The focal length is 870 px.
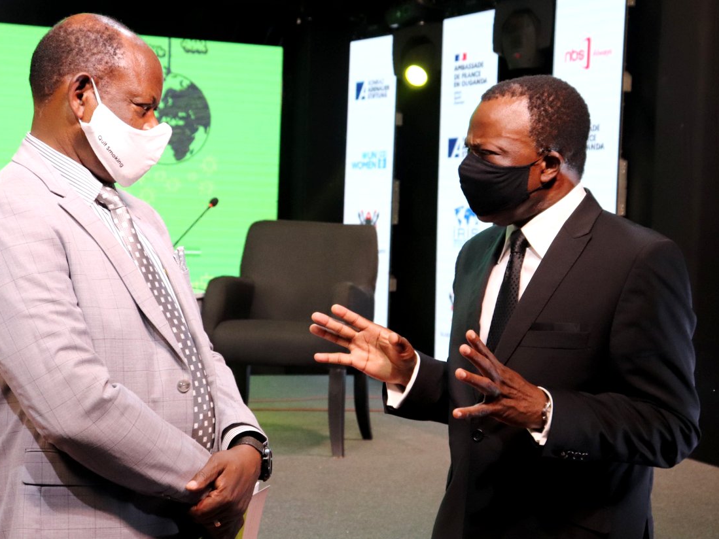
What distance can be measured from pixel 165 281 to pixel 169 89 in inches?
239

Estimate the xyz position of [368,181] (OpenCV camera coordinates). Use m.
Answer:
(0.07, -0.72, 7.16)

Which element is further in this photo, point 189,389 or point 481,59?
point 481,59

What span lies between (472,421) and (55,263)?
30.8 inches

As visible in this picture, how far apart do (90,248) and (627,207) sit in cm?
411

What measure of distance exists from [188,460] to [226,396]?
232 mm

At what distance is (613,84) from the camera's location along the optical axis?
502cm

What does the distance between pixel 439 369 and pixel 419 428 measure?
137 inches

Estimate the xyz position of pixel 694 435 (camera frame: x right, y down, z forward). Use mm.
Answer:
(563, 279, 1480)

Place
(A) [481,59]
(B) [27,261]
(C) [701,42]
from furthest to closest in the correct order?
(A) [481,59]
(C) [701,42]
(B) [27,261]

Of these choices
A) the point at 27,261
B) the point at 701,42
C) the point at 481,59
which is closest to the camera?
the point at 27,261

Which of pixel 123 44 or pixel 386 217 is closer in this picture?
pixel 123 44

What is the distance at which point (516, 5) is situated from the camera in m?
5.56

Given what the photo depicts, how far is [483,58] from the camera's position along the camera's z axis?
6.19 m

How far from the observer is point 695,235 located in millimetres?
4430

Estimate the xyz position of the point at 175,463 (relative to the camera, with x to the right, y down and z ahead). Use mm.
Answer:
(-280, 295, 1315)

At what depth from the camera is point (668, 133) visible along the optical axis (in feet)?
15.1

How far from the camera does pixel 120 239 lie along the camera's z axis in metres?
1.45

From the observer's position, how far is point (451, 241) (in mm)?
6448

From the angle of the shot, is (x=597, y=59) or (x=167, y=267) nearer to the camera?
(x=167, y=267)

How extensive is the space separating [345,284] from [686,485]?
1865 millimetres

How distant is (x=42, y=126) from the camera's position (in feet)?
4.76

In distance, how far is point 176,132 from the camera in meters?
7.30
